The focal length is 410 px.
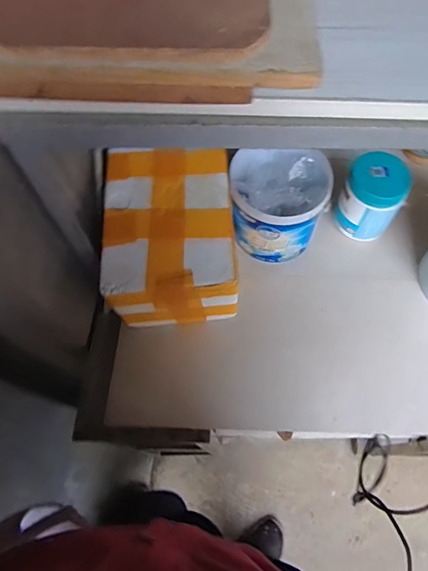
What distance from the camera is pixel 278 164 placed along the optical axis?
646mm

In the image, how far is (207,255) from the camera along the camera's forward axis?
0.550m

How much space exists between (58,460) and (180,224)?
2.572 ft

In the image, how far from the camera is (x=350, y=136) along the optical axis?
349 mm

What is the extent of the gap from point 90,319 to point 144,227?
0.173 m

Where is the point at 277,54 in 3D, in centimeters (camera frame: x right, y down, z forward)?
(5.2, -18.9, 31.5)

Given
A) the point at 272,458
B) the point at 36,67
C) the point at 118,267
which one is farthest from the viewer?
the point at 272,458

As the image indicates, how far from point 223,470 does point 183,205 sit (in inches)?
32.82

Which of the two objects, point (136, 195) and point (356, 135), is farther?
point (136, 195)

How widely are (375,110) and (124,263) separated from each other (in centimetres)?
35.4

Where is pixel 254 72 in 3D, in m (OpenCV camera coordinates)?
(0.033, -0.173, 0.315)

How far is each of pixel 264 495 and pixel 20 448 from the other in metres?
0.613

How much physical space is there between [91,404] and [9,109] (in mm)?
417

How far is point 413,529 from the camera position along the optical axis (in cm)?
111.3

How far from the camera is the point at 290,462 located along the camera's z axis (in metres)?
1.169

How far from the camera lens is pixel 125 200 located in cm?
58.3

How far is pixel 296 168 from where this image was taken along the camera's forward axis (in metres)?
0.631

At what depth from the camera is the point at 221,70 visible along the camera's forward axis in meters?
0.315

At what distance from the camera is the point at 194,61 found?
31.3 centimetres

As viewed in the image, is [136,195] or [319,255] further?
[319,255]

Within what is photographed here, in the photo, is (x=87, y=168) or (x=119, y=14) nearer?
(x=119, y=14)

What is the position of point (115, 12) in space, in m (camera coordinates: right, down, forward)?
(-0.081, -0.226, 0.328)

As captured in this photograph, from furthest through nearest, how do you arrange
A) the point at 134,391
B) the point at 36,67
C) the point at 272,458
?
1. the point at 272,458
2. the point at 134,391
3. the point at 36,67
